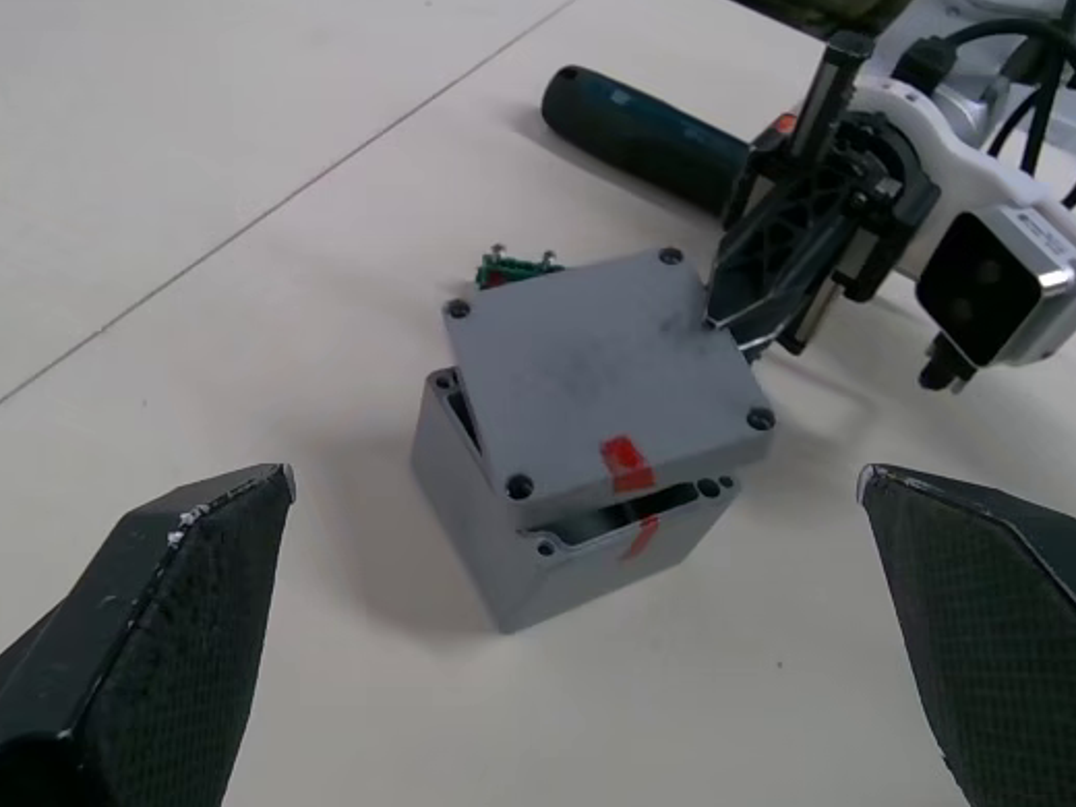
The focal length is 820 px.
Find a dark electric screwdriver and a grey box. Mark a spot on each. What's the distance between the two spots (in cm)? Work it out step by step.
Dark electric screwdriver: at (619, 125), depth ≈ 41.6 cm
Grey box: at (543, 570), depth ≈ 21.8 cm
Gap across the image ≈ 19.6 cm
Depth gap = 41.6 − 21.8 = 19.8 cm
Total distance = √(gap across the image² + depth gap²) = √(19.6² + 19.8²) = 27.9 cm
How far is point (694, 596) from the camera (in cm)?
27.2
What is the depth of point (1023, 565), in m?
0.071
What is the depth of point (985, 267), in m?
0.265
